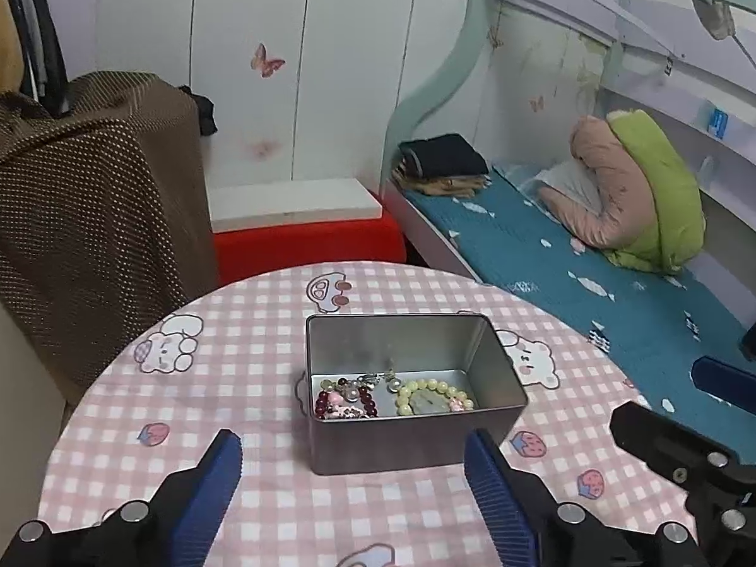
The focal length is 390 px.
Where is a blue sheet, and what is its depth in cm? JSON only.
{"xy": [637, 304], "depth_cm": 101.2}
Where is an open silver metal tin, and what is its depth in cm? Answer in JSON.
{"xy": [404, 443], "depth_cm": 24.3}
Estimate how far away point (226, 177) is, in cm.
138.8
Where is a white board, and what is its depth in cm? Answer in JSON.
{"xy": [296, 202], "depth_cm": 132.6}
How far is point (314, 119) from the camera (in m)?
1.336
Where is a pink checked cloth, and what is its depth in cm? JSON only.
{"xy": [291, 544], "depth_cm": 22.4}
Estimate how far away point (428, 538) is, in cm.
23.4
